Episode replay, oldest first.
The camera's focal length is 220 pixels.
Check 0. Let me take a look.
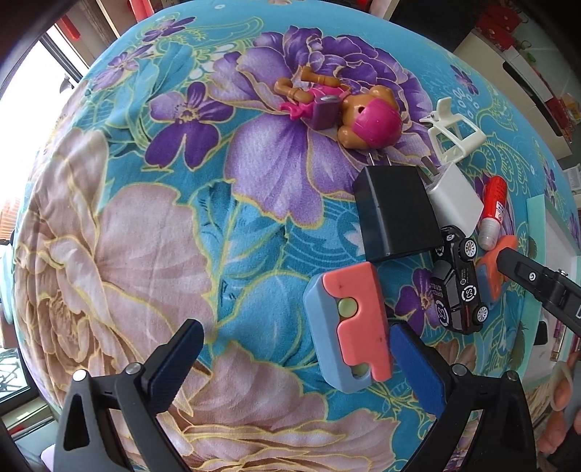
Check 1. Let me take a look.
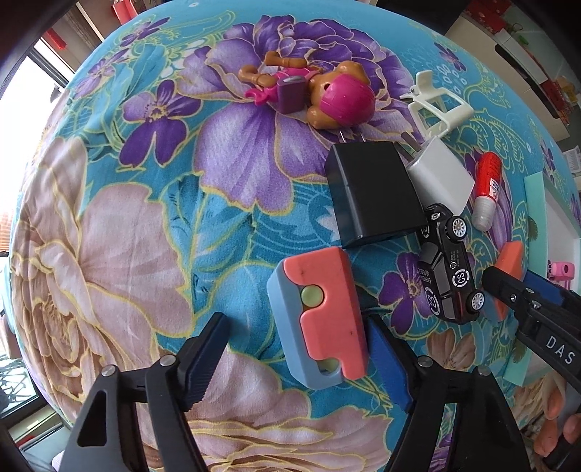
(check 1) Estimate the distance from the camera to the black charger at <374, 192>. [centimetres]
9.5 cm.

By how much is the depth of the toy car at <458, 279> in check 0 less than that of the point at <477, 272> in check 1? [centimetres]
2.4 cm.

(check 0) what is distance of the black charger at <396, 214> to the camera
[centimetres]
10.3 cm.

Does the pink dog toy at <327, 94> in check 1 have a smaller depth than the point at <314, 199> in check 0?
Yes.

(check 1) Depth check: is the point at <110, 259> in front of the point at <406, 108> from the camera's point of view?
Yes.

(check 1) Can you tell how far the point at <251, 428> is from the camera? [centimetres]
11.2 cm.

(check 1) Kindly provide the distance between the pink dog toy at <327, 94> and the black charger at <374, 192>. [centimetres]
6.0 cm.

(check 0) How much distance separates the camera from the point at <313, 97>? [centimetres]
10.8 cm.

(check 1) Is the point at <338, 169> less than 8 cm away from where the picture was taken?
No.

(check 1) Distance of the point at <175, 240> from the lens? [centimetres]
11.1 cm.

